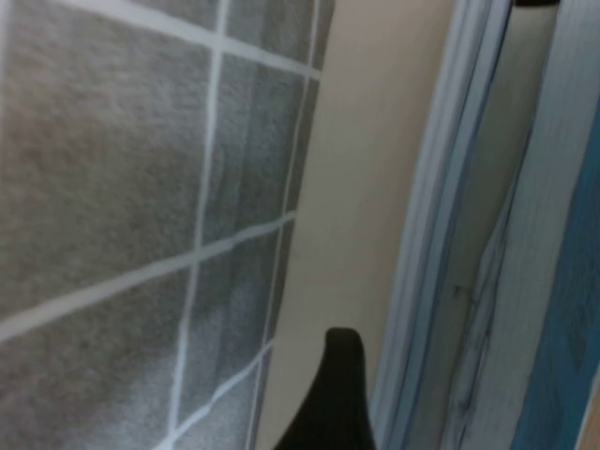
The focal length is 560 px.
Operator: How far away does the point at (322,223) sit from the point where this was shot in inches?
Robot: Roughly 6.3 inches.
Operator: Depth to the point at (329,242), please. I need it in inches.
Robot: About 6.3 inches.
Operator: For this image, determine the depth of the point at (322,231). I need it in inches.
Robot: Maybe 6.3 inches.
